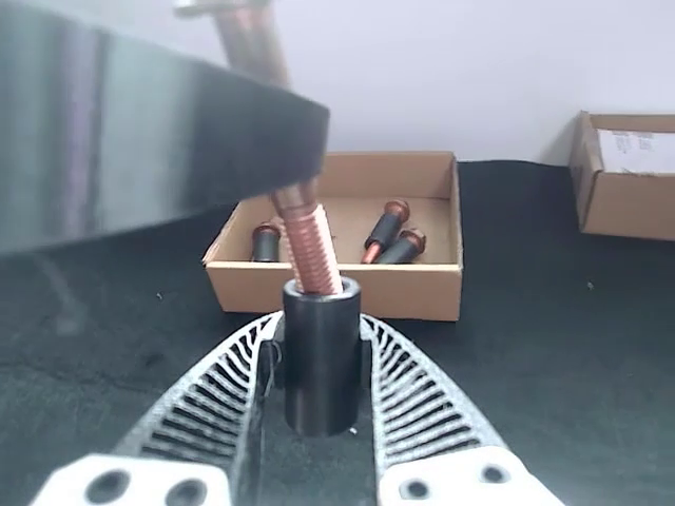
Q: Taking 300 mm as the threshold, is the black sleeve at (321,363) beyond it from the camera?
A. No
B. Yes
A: A
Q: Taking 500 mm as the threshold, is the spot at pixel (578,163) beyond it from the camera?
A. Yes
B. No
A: B
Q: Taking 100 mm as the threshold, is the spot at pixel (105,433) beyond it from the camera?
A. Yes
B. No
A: A
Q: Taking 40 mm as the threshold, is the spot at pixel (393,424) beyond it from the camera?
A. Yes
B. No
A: A
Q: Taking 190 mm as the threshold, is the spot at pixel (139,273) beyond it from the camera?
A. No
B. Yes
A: B
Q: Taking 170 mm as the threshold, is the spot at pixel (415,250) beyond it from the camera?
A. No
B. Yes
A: B
